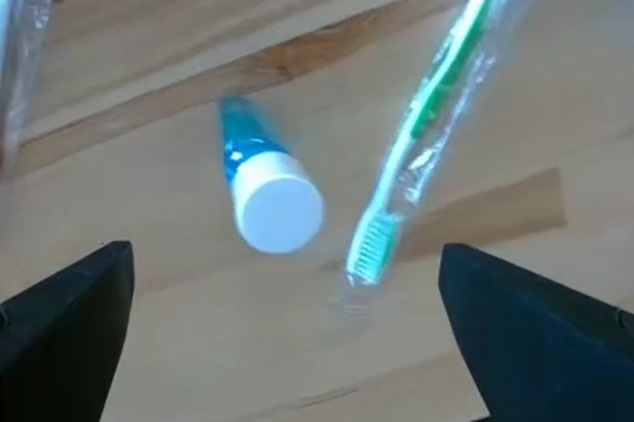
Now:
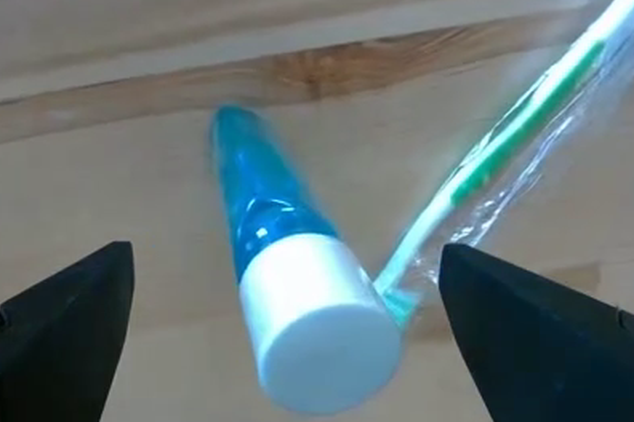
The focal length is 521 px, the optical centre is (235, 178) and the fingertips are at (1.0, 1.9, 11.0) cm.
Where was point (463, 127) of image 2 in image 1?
[403, 79]
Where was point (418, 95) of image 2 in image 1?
[363, 62]
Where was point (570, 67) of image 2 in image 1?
[472, 19]
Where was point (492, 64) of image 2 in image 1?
[411, 29]
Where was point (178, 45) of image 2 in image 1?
[184, 60]
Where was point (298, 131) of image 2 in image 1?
[280, 106]
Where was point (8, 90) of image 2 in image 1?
[77, 113]
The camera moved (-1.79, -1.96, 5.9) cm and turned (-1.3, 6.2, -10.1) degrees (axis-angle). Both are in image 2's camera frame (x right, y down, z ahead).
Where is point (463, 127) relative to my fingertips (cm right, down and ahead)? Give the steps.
In image 1: (403, 79)
Lens distortion: small
With the camera's turn undone = (403, 79) rotated by (1.3, -6.2, 10.1) degrees = (359, 95)
Shift in x = 359 − 463 = -104 px
Pixels from centre = 359 − 235 = 124 px
Depth = (focal length × move right − pixels from centre × move ahead) / shift = (521 × (-1.79) − 124 × 5.9) / (-104) = (-932.59 − 731.6) / (-104) = -1664.19 / (-104) = 16.0 cm
Right of the camera = (x − centre x) × depth / focal length = (463 − 235) × 16.0 / 521 = 7.0 cm
Down from the camera = (y − centre y) × depth / focal length = (127 − 178) × 16.0 / 521 = -1.6 cm
Offset = (right, down, depth) − fingertips = (7.0, -1.6, 16.0) − (1.0, 1.9, 11.0) = (6.0, -3.5, 5.0) cm
Between the fingers? no
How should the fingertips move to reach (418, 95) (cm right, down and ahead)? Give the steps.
In image 1: (363, 62)
Lens distortion: small
With the camera's turn undone = (363, 62) rotated by (1.3, -6.2, 10.1) degrees = (324, 71)
Shift in x = 324 − 418 = -94 px
Pixels from centre = 324 − 235 = 89 px
Depth = (focal length × move right − pixels from centre × move ahead) / shift = (521 × (-1.79) − 89 × 5.9) / (-94) = (-932.59 − 525.1) / (-94) = -1457.69 / (-94) = 15.5 cm
Right of the camera = (x − centre x) × depth / focal length = (418 − 235) × 15.5 / 521 = 5.4 cm
Down from the camera = (y − centre y) × depth / focal length = (95 − 178) × 15.5 / 521 = -2.5 cm
Offset = (right, down, depth) − fingertips = (5.4, -2.5, 15.5) − (1.0, 1.9, 11.0) = (4.4, -4.4, 4.5) cm
Between the fingers? no
